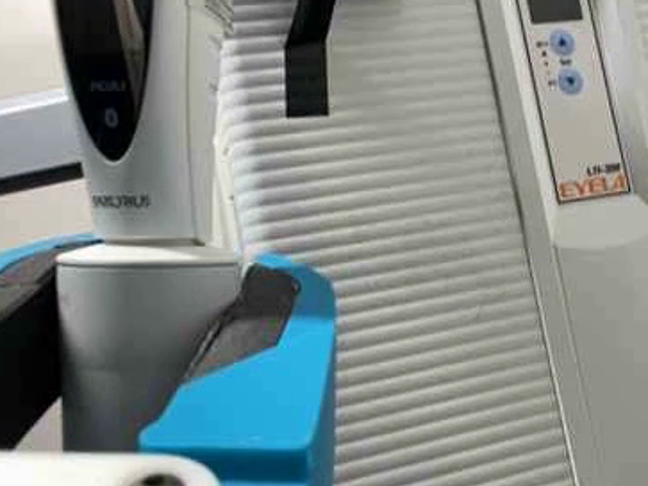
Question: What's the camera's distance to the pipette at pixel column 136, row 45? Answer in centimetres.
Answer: 11.3 centimetres, roughly.

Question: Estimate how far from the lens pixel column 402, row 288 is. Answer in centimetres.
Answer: I'd say 34.0 centimetres.

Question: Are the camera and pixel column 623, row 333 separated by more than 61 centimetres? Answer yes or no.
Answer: no

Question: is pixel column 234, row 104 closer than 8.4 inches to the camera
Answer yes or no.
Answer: no

